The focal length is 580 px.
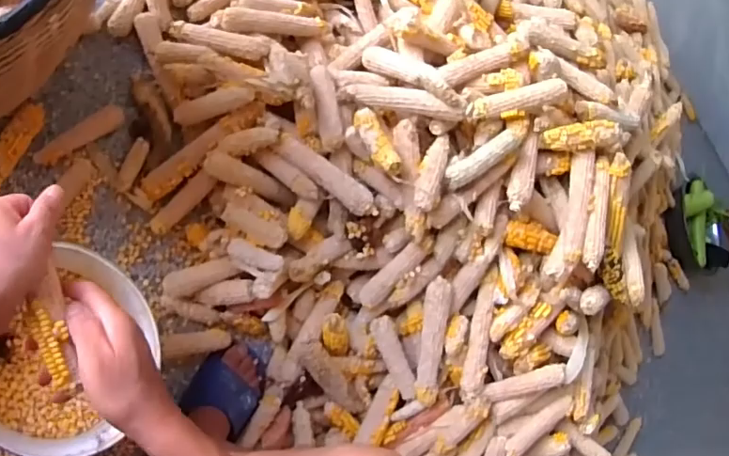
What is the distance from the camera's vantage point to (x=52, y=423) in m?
0.618

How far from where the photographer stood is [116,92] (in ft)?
2.902

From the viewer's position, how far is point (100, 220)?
0.838 m

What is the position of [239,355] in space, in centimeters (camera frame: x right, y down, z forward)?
(-19.4, 20.6, 90.0)

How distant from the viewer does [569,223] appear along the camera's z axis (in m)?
0.887

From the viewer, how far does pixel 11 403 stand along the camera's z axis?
1.959ft

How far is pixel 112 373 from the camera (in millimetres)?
371

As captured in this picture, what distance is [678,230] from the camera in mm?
1814

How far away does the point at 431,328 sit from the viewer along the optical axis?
92.2 cm

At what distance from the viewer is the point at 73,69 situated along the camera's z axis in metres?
0.854
